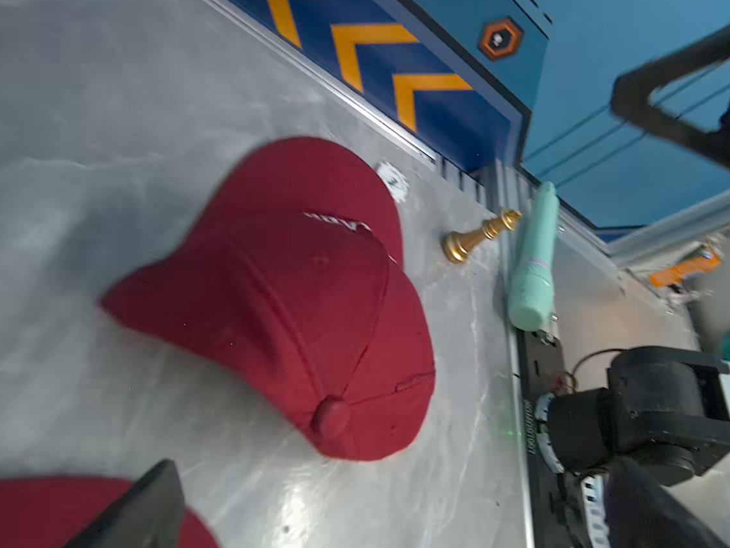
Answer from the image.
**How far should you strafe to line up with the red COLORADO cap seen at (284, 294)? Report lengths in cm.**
That's 5 centimeters to the left.

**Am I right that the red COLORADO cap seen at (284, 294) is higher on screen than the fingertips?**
Yes.

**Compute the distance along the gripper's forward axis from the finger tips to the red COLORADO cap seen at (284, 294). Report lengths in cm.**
Approximately 9 centimeters.

